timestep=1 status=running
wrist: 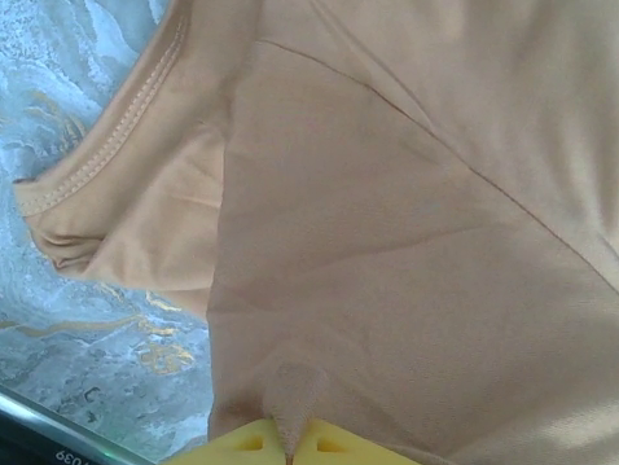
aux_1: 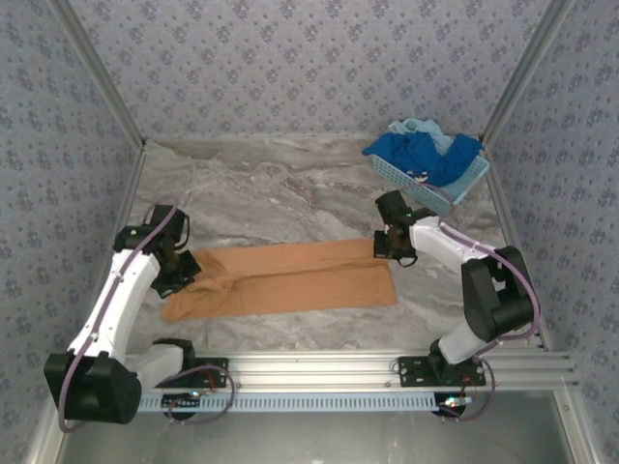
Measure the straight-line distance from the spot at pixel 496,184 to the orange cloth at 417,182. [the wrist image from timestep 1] 30 millimetres
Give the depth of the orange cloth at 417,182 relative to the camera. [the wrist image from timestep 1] 188 millimetres
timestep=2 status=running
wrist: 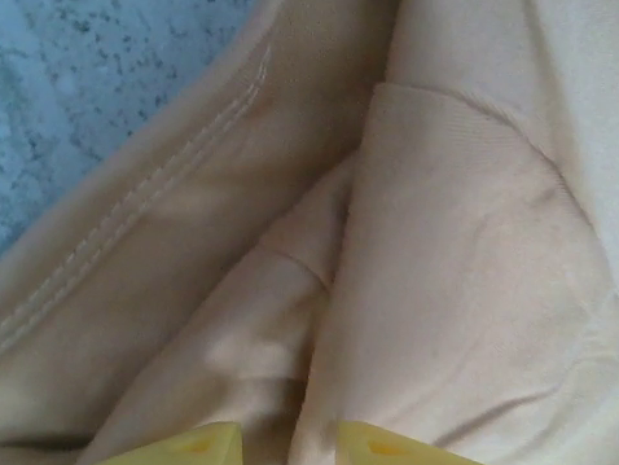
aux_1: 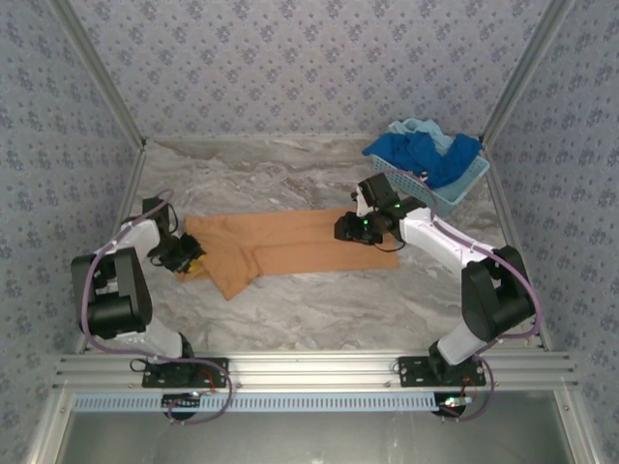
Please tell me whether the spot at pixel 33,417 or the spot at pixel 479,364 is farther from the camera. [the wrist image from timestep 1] The spot at pixel 33,417
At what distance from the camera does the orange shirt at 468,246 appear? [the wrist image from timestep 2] 98 millimetres
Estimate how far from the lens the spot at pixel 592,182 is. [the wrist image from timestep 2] 110 millimetres
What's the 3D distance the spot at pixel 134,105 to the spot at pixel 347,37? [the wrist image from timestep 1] 79 millimetres
